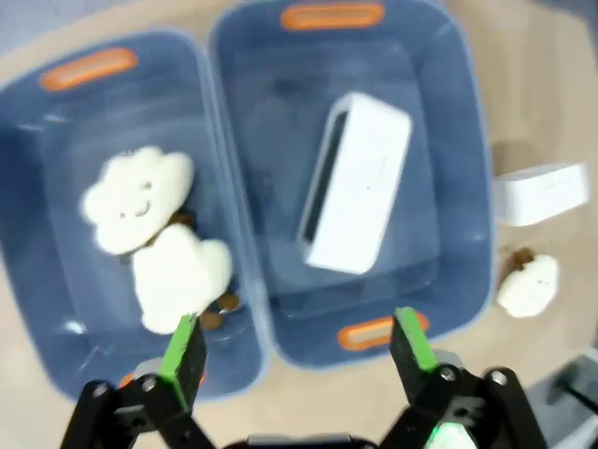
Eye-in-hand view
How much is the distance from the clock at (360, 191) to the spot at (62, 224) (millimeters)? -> ~282mm.
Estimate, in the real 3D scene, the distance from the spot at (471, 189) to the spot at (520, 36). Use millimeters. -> ~262mm.
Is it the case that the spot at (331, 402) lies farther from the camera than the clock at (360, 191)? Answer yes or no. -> Yes.
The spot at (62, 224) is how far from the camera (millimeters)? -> ~279mm.
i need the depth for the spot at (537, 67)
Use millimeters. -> ~336mm.
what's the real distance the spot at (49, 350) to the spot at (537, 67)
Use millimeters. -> ~639mm.
